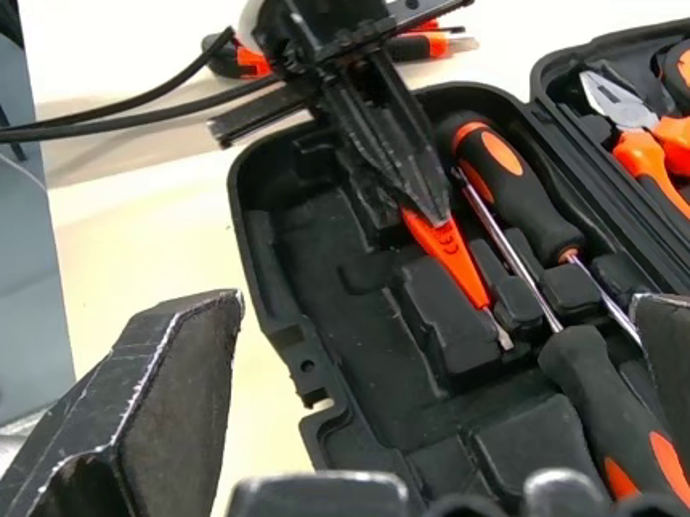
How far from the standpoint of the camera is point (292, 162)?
293mm

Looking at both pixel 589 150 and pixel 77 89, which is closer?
pixel 589 150

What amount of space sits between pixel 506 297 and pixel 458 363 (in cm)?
3.1

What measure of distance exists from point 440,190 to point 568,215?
5.4 cm

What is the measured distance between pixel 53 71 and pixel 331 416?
0.993 feet

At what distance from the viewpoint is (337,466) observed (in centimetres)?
19.4

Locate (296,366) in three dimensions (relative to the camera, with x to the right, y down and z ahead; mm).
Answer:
(-16, 35, 210)

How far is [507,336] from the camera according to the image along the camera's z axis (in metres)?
0.22

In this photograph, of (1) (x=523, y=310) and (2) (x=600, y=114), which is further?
(2) (x=600, y=114)

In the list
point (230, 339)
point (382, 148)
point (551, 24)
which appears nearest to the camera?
point (230, 339)

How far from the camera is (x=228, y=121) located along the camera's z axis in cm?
26.2

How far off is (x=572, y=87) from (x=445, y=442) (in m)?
0.20

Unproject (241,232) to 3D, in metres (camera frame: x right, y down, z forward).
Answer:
(-0.039, -0.010, 0.251)

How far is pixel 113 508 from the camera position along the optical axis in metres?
0.06

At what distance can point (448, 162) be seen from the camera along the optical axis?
28.6cm

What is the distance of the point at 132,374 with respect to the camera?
6.8cm

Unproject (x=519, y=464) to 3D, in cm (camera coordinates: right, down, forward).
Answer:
(5.3, 6.3, 18.9)

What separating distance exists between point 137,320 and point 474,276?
175mm

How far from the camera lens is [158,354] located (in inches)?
2.81

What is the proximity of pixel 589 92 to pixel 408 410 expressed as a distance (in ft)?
0.59

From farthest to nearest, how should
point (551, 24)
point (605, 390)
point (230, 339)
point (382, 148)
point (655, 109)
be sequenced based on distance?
point (551, 24) → point (655, 109) → point (382, 148) → point (605, 390) → point (230, 339)

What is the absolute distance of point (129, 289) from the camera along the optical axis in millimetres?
278

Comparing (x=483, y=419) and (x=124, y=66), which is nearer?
(x=483, y=419)
